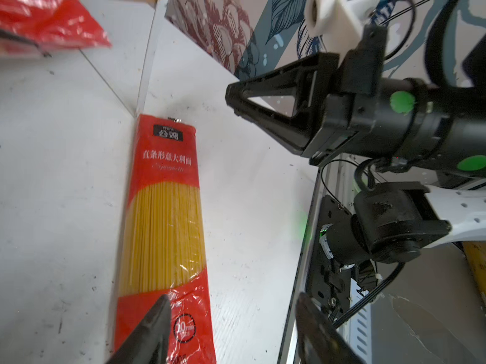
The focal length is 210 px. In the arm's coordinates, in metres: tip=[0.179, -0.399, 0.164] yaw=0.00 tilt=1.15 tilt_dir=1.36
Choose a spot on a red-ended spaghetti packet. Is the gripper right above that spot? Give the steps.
Red-ended spaghetti packet: pixel (163, 258)
Where the gripper would land: (163, 327)
Gap right in the image: about -0.015 m
Gap up in the image: about 0.053 m
Image right, in the arm's axes = (cos(yaw), sin(yaw)) = (cos(0.00), sin(0.00)) = (1.000, 0.000)
Image up, in the arm's axes = (-sin(yaw), cos(yaw)) = (0.000, 1.000)
Move = gap right * image right + gap up * image up = -0.015 * (1.000, 0.000) + 0.053 * (0.000, 1.000) = (-0.015, 0.053) m
Target = tip + move = (0.179, -0.399) + (-0.015, 0.053) = (0.164, -0.346) m
Distance to move = sqrt((-0.015)^2 + 0.053^2) = 0.055 m
Lined up (within 0.02 m)? 0.055 >= 0.02, so no
